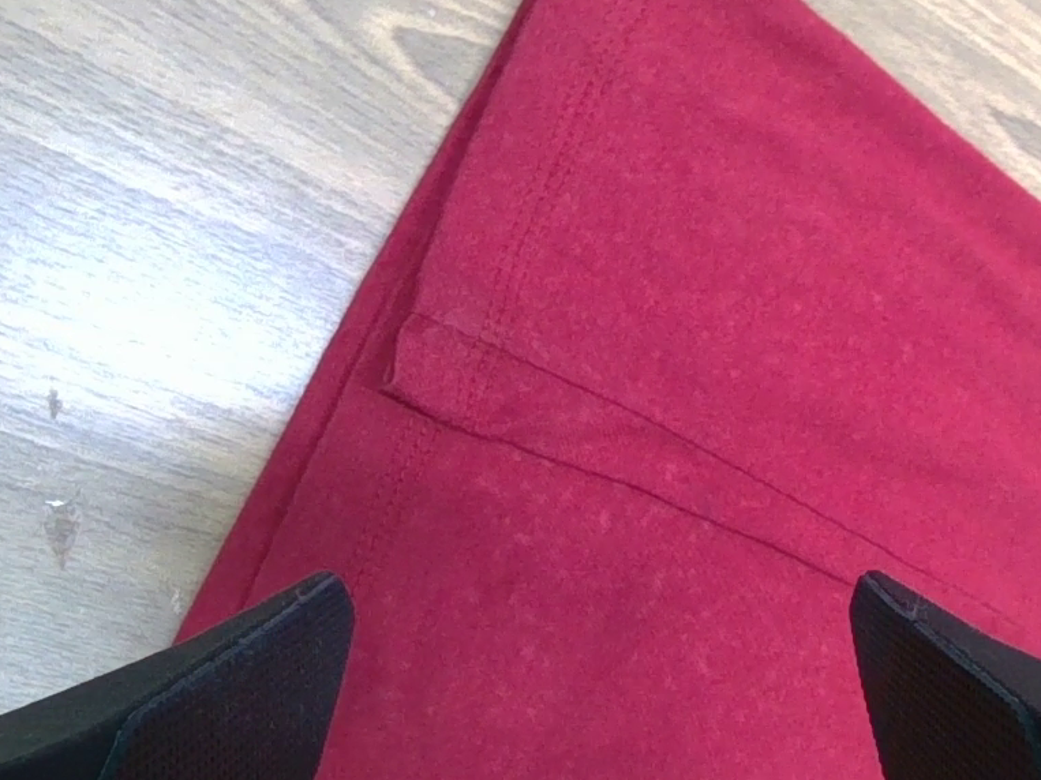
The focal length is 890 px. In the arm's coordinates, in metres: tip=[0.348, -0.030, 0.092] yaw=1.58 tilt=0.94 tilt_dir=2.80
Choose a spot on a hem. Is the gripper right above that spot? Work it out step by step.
Hem: at (576, 390)
Where the gripper would land: (481, 557)
Gap right in the picture ≈ 0.024 m
Gap up in the picture ≈ 0.042 m
Picture right, in the arm's axes = (cos(yaw), sin(yaw)) = (cos(1.58), sin(1.58)) = (-0.009, 1.000)
Picture up, in the arm's axes = (-sin(yaw), cos(yaw)) = (-1.000, -0.009)
Move = gap right × picture right + gap up × picture up = 0.024 × (-0.009, 1.000) + 0.042 × (-1.000, -0.009) = (-0.042, 0.024) m
New position = tip + move = (0.348, -0.030) + (-0.042, 0.024) = (0.306, -0.006) m
Length of the move = √((-0.042)² + 0.024²) = 0.048 m
Lined up (within 0.02 m)? 0.048 ≥ 0.02, so no
